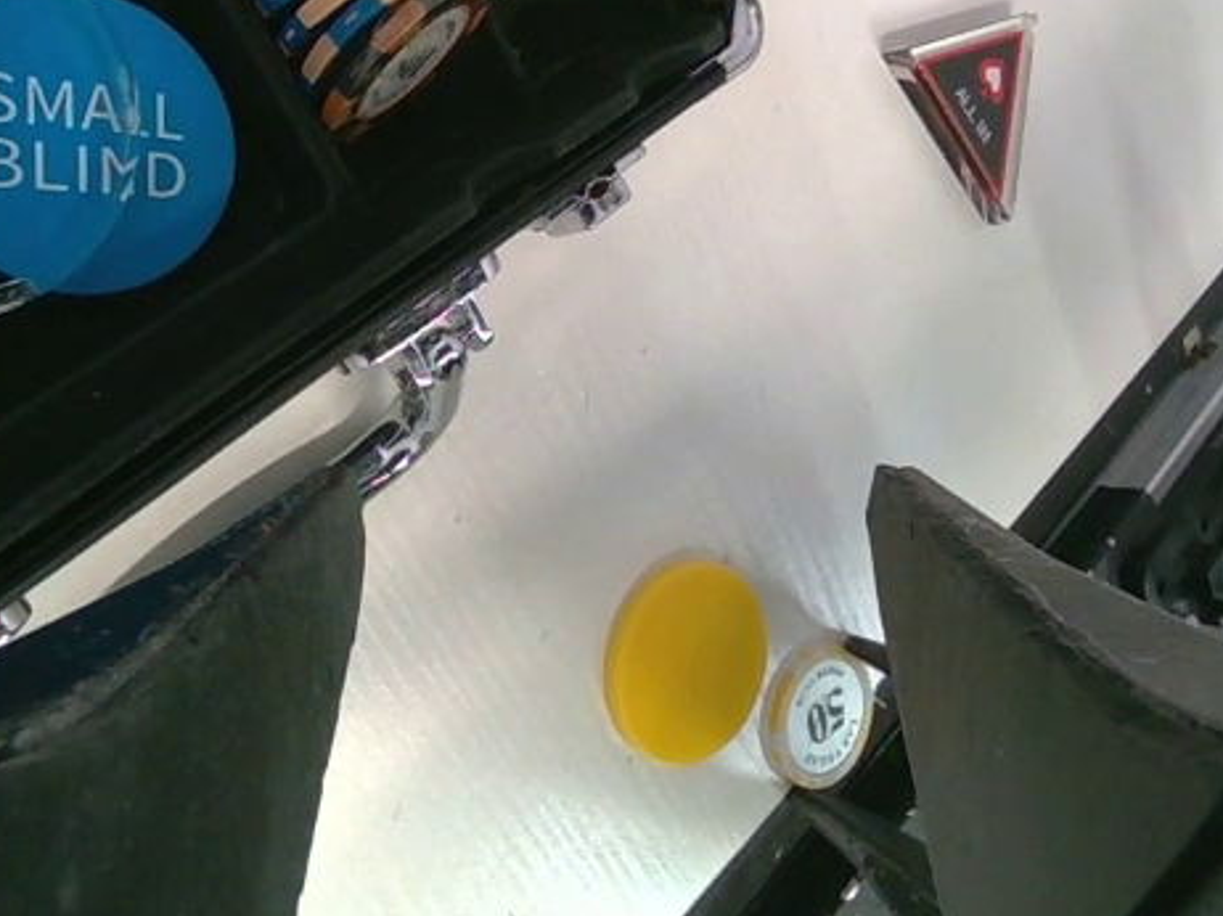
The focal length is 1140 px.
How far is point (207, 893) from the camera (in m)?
0.093
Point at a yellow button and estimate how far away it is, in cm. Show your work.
Pixel: (689, 641)
Edge pixels: (686, 559), (686, 761)
Span in pixels = 761 - 559 = 202 px
Actual span ~ 5.0 cm
Depth = focal length * actual span / span in pixels = 1140 * 5.0 / 202 = 28.2 cm
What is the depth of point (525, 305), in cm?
25.4
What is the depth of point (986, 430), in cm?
36.8
